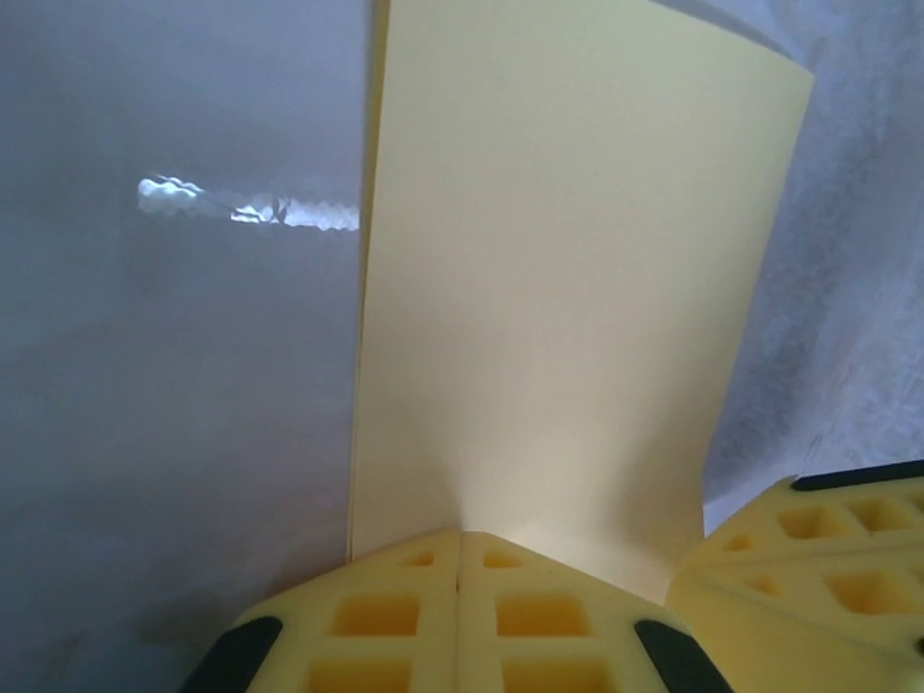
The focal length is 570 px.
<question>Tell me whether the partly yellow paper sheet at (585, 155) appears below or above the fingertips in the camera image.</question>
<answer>above</answer>
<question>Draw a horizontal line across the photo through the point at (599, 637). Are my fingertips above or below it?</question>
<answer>above</answer>
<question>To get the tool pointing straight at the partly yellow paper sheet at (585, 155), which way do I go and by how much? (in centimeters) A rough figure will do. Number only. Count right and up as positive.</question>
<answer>[2, 6]</answer>
